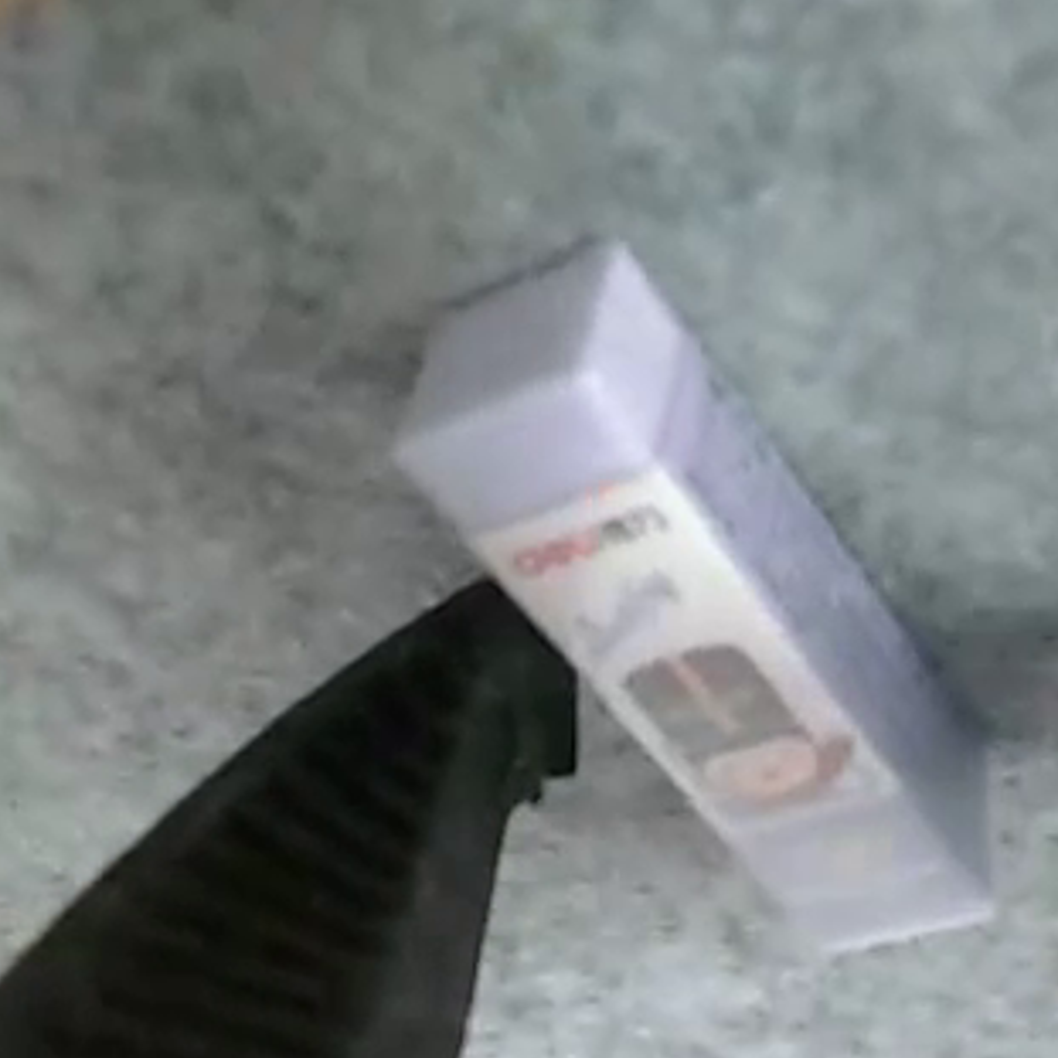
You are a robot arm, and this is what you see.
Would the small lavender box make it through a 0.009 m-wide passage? no
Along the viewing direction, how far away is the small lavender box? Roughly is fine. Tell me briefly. Depth: 0.11 m.
